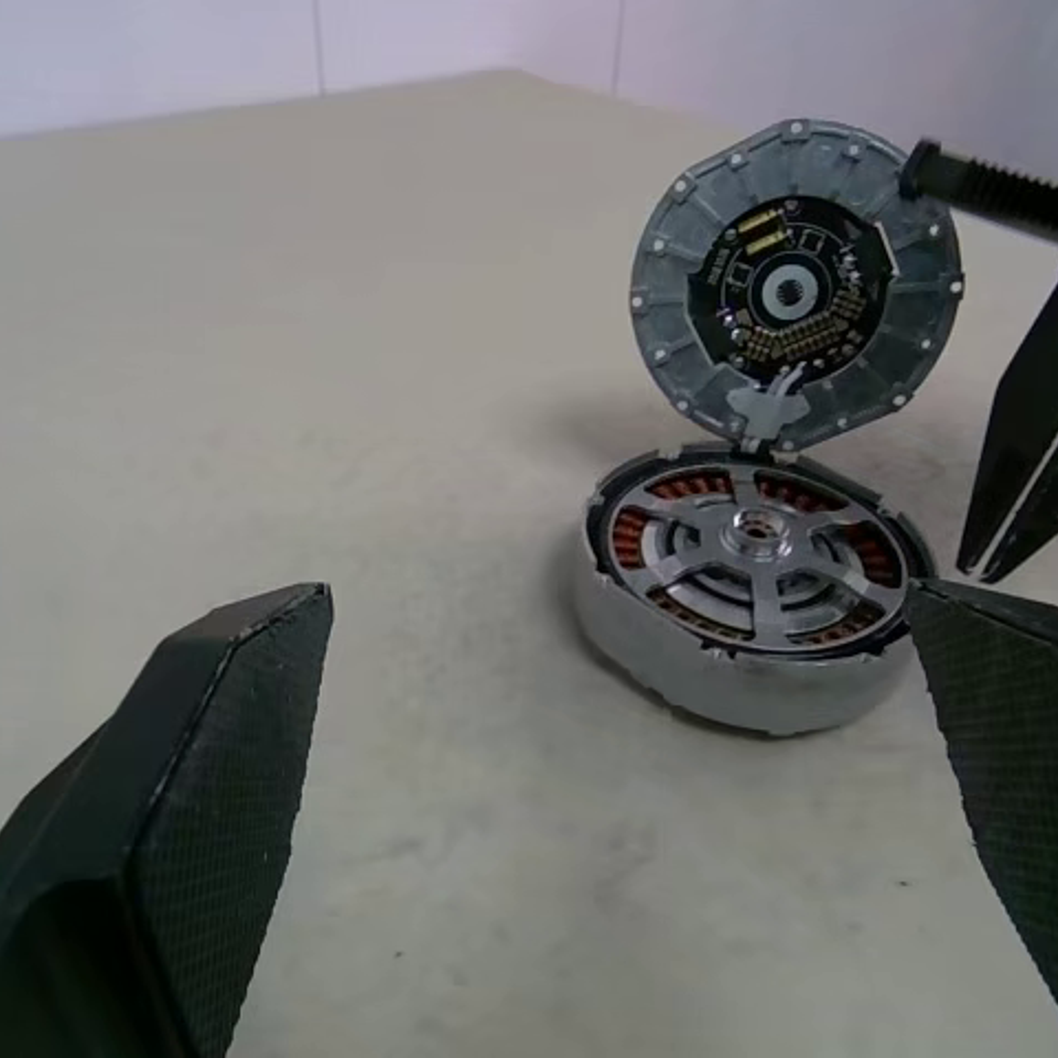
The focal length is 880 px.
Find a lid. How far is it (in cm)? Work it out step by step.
Location: (794, 287)
Edges: (646, 362), (946, 212)
Apparent size = sqrt((946 - 646)**2 + (362 - 212)**2) = 335 px
Physical size ~ 8.2 cm
Distance = focal length * physical size / apparent size = 880 * 8.2 / 335 = 21.5 cm
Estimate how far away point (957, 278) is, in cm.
20.8
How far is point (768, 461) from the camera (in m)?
0.239
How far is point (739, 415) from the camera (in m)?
0.242
